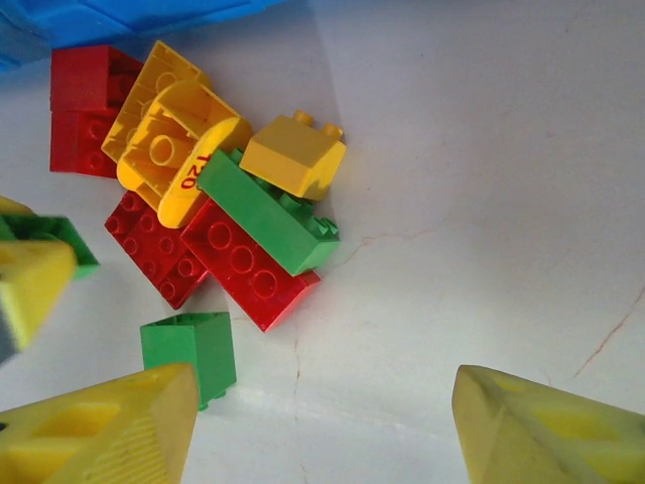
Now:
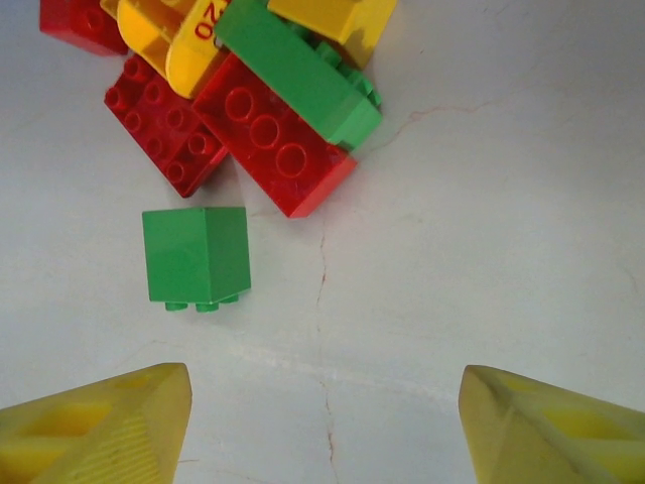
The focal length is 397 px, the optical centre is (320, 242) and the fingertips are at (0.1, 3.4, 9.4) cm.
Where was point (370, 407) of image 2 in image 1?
out of view
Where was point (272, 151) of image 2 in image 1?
[248, 276]
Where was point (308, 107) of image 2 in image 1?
[274, 247]
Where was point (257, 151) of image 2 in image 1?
[236, 275]
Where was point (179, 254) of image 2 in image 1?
[172, 358]
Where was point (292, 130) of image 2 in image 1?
[264, 260]
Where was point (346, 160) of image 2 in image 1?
[311, 278]
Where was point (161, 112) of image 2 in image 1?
[154, 239]
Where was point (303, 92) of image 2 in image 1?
[270, 234]
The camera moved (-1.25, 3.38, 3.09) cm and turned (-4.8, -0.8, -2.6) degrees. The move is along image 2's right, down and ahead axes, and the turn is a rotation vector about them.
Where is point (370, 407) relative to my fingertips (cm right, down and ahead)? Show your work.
In image 1: out of view, so can't triangulate
Estimated depth ≈ 17.0 cm
Right of the camera = (x - centre x) · depth / focal length = (370 - 320) · 17.0 / 397 = 2.1 cm
Down from the camera = (y - centre y) · depth / focal length = (407 - 242) · 17.0 / 397 = 7.1 cm
From the fingertips = (right, down, depth) - fingertips = (2.1, 7.1, 17.0) - (0.1, 3.4, 9.4) = (2.0, 3.7, 7.6) cm
Between the fingers? no
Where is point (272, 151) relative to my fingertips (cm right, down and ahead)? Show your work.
In image 1: (248, 276)
Lens distortion: small
Without the rotation = (248, 276) rotated by (4.8, 0.8, 2.6) degrees = (253, 239)
Shift in y = 239 - 151 = 88 px
Pixels from centre = 239 - 242 = -3 px
Depth = (focal length · move down - pixels from centre · move ahead) / shift = (397 · 3.38 - (-3) · 3.09) / 88 = (1341.86 - (-9.27)) / 88 = 1351.13 / 88 = 15.4 cm
Right of the camera = (x - centre x) · depth / focal length = (272 - 320) · 15.4 / 397 = -1.9 cm
Down from the camera = (y - centre y) · depth / focal length = (151 - 242) · 15.4 / 397 = -3.5 cm
From the fingertips = (right, down, depth) - fingertips = (-1.9, -3.5, 15.4) - (0.1, 3.4, 9.4) = (-2.0, -6.9, 6.0) cm
Between the fingers? no
